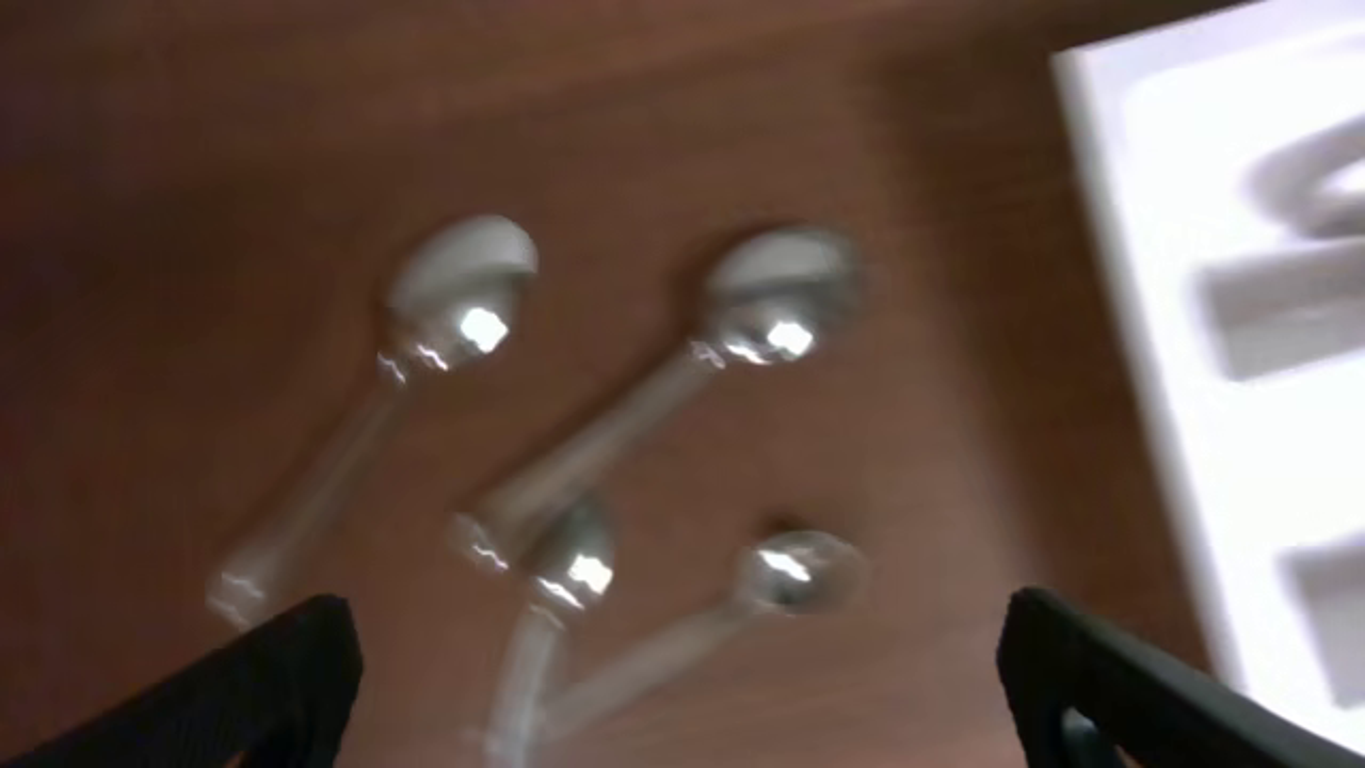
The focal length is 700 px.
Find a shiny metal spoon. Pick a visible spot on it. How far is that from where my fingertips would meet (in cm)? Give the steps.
Where the fingertips would meet: pixel (676, 631), depth ≈ 9.5 cm
Shiny metal spoon: pixel (453, 301), depth ≈ 26.7 cm
Ahead = object depth − fingertip depth = 26.7 − 9.5 = 17.2 cm
Right of the fingertips ≈ -8.8 cm
Down from the fingertips ≈ -6.6 cm
Total distance = √(ahead² + right² + down²) = √(17.2² + (-8.8)² + (-6.6)²) = 20.4 cm
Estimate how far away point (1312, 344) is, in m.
0.249
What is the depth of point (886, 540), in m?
0.258
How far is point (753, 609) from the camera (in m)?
0.260
